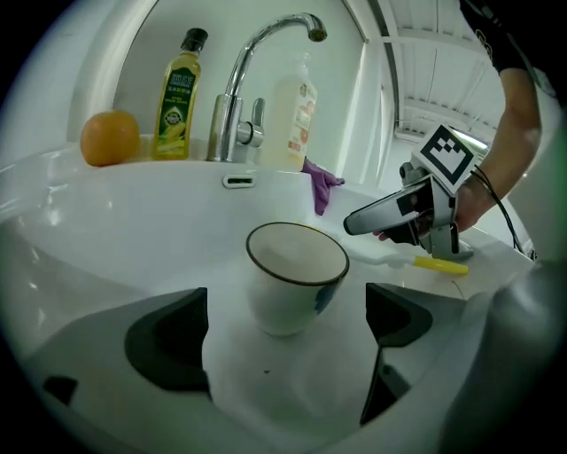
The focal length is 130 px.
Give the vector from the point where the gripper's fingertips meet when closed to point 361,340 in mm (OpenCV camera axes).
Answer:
(83, 82, 5)

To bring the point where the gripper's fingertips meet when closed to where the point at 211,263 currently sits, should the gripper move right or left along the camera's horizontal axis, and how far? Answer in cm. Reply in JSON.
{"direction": "left", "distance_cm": 11.1}

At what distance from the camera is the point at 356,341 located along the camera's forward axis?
11.4 centimetres

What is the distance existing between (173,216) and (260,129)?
0.724 feet

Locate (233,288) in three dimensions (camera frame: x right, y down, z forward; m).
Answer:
(-0.063, 0.078, 0.151)

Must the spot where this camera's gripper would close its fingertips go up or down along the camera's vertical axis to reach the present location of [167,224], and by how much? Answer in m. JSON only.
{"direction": "up", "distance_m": 0.054}

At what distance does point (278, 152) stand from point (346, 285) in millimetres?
285

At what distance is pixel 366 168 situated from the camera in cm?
119.2

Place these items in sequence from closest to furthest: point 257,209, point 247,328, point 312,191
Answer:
1. point 247,328
2. point 257,209
3. point 312,191

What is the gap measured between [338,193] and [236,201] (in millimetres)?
300

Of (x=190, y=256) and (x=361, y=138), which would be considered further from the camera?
(x=361, y=138)

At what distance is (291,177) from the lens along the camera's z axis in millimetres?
272

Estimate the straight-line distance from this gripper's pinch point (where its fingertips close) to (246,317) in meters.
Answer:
0.066

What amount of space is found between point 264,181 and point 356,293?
0.242m

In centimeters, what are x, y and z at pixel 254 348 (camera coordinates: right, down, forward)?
(-2.7, 11.2, 9.5)

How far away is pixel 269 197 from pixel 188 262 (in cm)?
16.6

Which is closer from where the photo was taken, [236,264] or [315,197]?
[236,264]

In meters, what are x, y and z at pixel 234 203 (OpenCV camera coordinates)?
(-0.073, -0.032, 0.187)

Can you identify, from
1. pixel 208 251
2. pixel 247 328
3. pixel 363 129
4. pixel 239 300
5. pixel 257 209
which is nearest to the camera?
pixel 247 328

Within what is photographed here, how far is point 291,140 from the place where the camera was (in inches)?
9.89

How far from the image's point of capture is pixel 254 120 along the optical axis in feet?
0.744

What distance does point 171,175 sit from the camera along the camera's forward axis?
116 millimetres

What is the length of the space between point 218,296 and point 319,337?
0.122 meters

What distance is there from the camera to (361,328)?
13.1 centimetres

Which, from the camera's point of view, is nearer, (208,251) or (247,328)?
(247,328)

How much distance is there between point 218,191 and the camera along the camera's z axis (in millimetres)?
164

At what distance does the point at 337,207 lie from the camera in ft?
1.241
